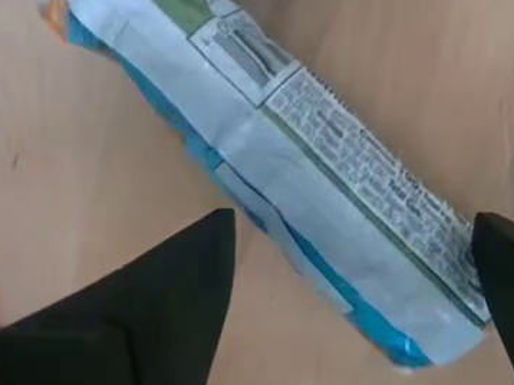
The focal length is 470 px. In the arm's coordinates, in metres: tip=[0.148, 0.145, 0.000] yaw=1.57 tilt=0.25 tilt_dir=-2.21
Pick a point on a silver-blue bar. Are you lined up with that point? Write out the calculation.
Silver-blue bar: at (270, 142)
Going straight down, the gripper lands at: (356, 229)
Error right in the image ~ -0.018 m
Error up in the image ~ 0.022 m
Image right, in the arm's axes = (cos(yaw), sin(yaw)) = (cos(1.57), sin(1.57)) = (0.001, 1.000)
Image up, in the arm's axes = (-sin(yaw), cos(yaw)) = (-1.000, 0.001)
Move = error right * image right + error up * image up = -0.018 * (0.001, 1.000) + 0.022 * (-1.000, 0.001) = (-0.022, -0.018) m
Target = tip + move = (0.148, 0.145) + (-0.022, -0.018) = (0.126, 0.127) m
Length of the move = sqrt((-0.022)**2 + (-0.018)**2) = 0.028 m
Lined up (within 0.02 m)? 0.028 >= 0.02, so no
